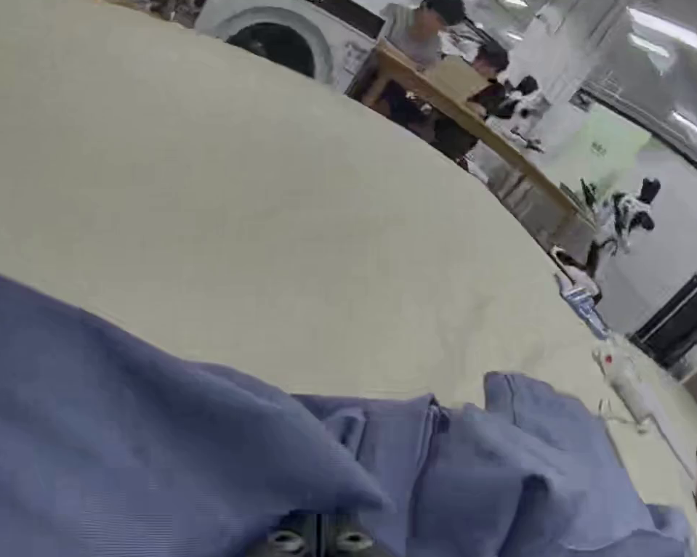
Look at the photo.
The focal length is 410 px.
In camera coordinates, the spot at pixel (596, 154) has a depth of 4563 mm.
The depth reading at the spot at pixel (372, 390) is 195 mm.
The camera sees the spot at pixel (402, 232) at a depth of 400 mm.
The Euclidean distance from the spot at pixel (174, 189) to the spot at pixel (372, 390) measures 159 mm.
